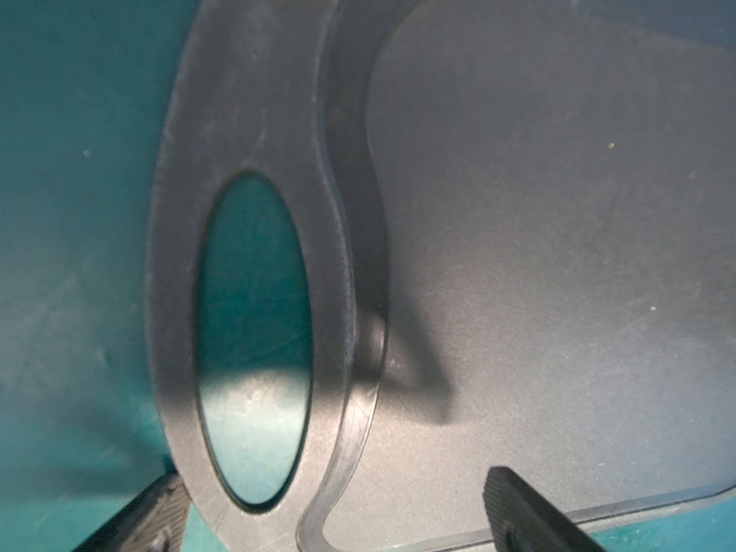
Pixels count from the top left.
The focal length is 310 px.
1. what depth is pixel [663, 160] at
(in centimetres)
9.1 centimetres.
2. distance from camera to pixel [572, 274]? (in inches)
3.8 inches.
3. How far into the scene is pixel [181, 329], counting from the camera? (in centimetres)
7.0 centimetres.
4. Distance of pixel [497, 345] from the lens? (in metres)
0.101 metres.
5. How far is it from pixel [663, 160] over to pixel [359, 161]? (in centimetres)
8.3 centimetres.
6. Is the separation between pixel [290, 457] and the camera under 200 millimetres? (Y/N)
Y.
